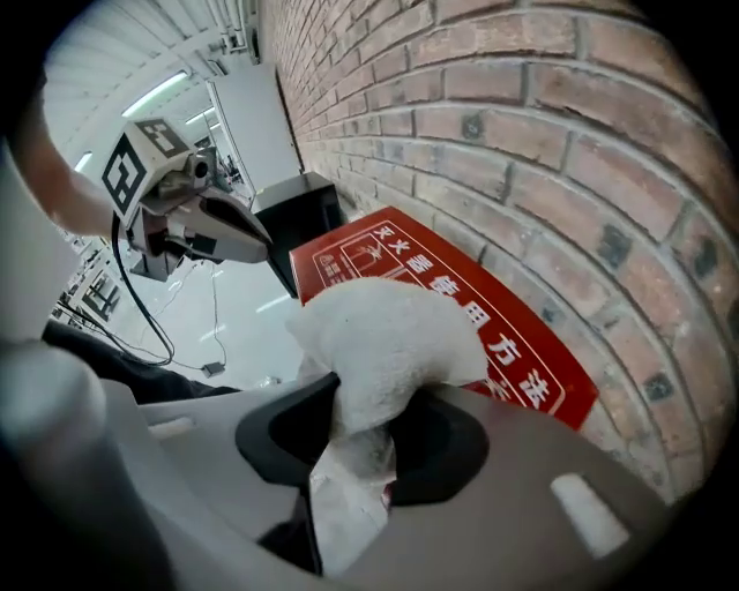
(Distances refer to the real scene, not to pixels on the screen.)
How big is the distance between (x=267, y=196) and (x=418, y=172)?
0.692 metres

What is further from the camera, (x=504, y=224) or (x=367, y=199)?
(x=367, y=199)

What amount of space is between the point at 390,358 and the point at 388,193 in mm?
460

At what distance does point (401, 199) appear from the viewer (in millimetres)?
392

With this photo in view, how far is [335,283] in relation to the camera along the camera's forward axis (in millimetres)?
196

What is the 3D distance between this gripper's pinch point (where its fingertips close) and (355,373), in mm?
30

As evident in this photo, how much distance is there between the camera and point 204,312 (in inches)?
41.56

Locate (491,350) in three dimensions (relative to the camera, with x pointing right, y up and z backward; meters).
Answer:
(0.099, -0.048, -0.118)

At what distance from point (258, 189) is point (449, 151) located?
75.67 inches

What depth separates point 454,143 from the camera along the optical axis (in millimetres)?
194

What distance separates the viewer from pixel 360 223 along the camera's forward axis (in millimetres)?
264

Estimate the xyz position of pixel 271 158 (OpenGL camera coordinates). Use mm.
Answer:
(-932, 1297, -1342)

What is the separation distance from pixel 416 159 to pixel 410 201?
9.6 cm

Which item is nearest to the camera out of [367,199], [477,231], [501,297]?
[501,297]

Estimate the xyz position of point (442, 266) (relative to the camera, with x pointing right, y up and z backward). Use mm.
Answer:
(82, 27, -179)

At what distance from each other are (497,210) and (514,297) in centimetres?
13.0

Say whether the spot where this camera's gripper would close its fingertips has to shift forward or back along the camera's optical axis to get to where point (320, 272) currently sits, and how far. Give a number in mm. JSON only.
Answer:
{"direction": "forward", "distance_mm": 106}

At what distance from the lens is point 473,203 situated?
0.728 feet

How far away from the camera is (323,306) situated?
0.328 feet

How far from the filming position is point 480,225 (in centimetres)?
22.9

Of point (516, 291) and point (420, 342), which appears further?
point (516, 291)

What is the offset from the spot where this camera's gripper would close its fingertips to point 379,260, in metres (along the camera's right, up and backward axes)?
(0.021, 0.089, -0.097)

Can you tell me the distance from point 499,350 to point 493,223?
0.608 feet

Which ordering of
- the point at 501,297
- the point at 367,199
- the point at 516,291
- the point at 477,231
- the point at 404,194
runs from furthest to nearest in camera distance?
the point at 367,199 > the point at 404,194 > the point at 477,231 > the point at 516,291 > the point at 501,297

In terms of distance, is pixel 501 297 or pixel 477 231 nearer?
pixel 501 297

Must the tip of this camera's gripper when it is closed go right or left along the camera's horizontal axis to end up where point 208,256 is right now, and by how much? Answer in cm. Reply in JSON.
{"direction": "left", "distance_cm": 14.8}

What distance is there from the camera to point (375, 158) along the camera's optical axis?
39.6cm
